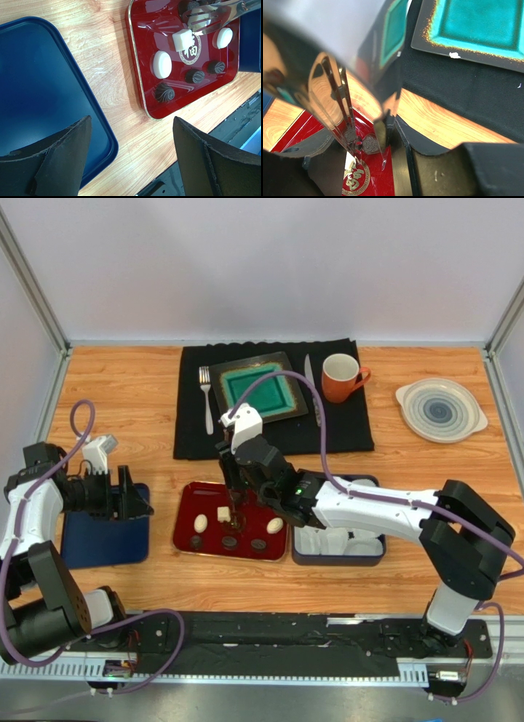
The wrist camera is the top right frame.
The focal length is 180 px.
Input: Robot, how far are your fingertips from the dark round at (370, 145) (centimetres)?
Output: Around 11.8 cm, I'd say.
